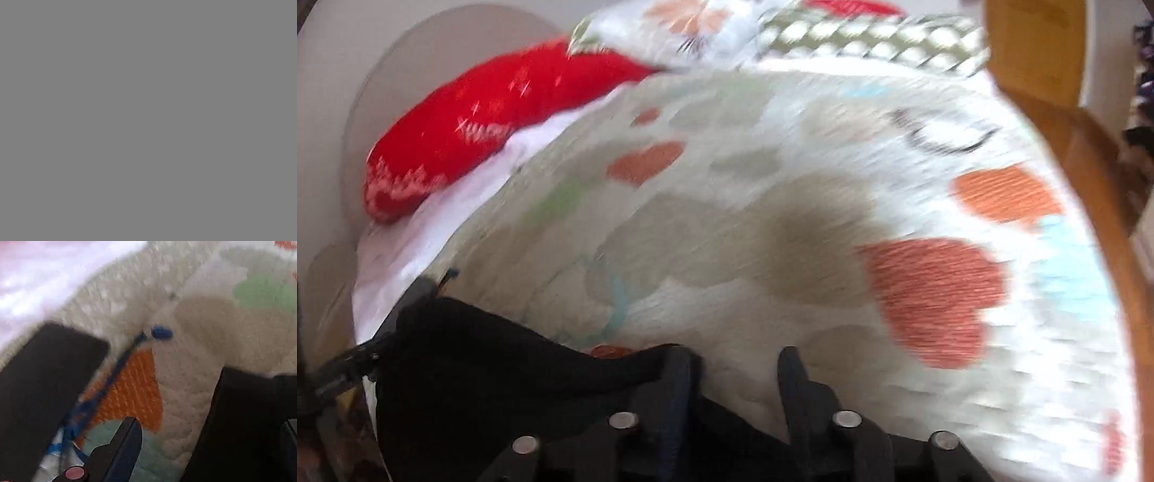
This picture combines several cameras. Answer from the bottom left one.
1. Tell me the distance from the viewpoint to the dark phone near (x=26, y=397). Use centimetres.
Estimated at 18.2 cm.
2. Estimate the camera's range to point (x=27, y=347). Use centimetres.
It's roughly 21.7 cm from the lens.
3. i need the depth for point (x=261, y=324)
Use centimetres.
Estimated at 24.5 cm.
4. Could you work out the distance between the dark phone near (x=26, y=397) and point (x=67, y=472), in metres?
About 0.122 m apart.
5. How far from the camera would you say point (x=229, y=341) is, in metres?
0.229 m from the camera.
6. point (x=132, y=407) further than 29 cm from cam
No
